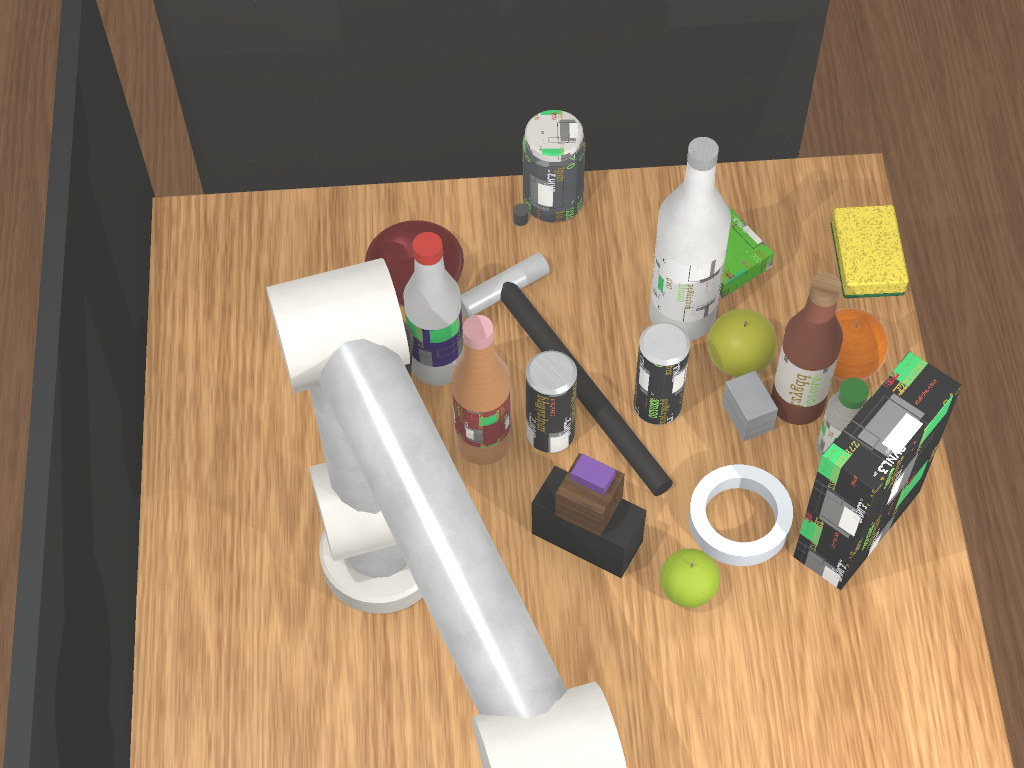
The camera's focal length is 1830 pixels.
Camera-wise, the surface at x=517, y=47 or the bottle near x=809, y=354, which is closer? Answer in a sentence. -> The bottle near x=809, y=354 is closer to the camera.
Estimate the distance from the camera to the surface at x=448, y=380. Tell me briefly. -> Roughly 6.7 feet from the viewpoint.
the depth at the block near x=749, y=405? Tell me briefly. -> Somewhere near 6.4 feet.
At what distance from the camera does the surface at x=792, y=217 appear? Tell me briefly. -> Around 7.0 feet.
